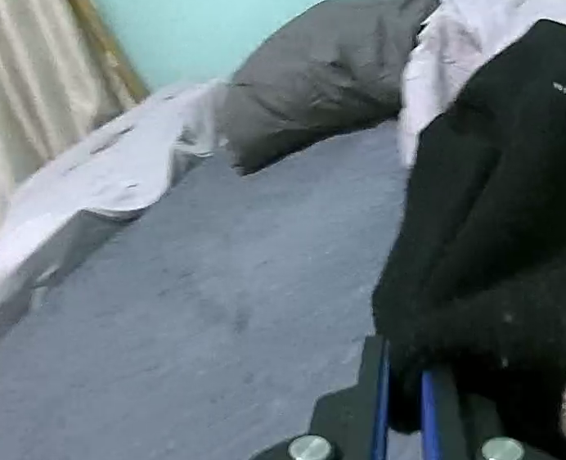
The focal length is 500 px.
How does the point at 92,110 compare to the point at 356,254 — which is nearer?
the point at 356,254

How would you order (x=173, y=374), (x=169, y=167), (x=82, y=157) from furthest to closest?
1. (x=82, y=157)
2. (x=169, y=167)
3. (x=173, y=374)

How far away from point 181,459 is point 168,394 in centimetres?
10.6

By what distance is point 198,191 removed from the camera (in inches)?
42.46

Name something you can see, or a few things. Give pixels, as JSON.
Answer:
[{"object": "black garment", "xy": [536, 220]}]

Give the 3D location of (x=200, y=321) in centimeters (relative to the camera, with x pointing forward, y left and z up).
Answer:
(62.3, 10.6, -11.3)

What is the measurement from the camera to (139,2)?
1.641m

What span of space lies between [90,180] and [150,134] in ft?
0.703

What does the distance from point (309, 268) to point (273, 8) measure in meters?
0.971

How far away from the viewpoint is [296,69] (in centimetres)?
90.5

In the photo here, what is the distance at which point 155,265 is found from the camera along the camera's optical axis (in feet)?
2.783

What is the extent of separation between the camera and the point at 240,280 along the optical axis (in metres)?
0.662

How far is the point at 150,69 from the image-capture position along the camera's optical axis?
1.811 m

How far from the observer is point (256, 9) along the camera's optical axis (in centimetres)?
135.2

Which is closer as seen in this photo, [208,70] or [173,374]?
[173,374]

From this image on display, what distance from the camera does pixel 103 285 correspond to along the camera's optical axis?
2.919 feet

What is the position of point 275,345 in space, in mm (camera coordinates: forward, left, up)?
(505, 10, -116)

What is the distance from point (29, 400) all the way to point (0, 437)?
0.077m
